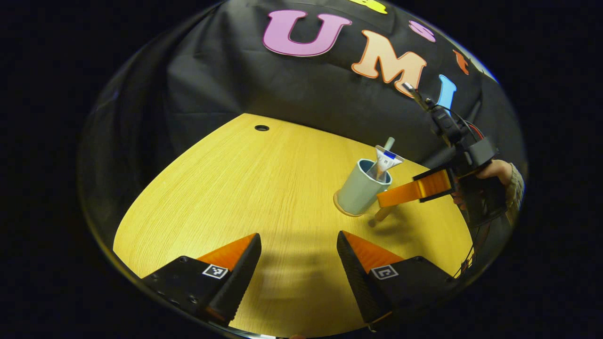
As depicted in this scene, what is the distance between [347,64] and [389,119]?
0.318 meters

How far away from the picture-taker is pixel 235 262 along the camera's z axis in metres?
0.083

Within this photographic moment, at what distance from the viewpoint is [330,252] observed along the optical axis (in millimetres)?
213

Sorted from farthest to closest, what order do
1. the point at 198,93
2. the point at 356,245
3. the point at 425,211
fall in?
the point at 198,93 → the point at 425,211 → the point at 356,245

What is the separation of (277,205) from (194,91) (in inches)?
22.85

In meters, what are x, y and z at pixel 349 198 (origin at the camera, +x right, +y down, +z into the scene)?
(0.092, 0.053, 0.273)

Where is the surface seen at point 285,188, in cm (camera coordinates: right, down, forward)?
(-3.1, 3.3, 30.7)

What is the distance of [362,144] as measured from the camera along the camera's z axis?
0.624 m

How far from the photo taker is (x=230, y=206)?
9.18 inches

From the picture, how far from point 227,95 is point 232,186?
0.452 meters

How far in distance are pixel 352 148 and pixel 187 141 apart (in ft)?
2.364

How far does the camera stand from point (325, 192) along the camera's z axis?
0.326 meters

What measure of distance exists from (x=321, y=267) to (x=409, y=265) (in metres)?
0.163

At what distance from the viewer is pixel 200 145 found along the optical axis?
1.097 feet

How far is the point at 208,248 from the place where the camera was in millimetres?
161

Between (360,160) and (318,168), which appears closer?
(360,160)

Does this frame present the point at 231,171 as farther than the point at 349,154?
No

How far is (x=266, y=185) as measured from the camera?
296 mm

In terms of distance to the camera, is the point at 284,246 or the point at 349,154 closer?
the point at 284,246

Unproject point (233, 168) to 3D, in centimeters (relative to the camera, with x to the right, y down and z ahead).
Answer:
(-14.9, -1.5, 30.9)

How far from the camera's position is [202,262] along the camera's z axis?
68 millimetres

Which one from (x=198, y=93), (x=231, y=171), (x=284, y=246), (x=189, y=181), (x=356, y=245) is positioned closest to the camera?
(x=356, y=245)

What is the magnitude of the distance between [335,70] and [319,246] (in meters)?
0.611
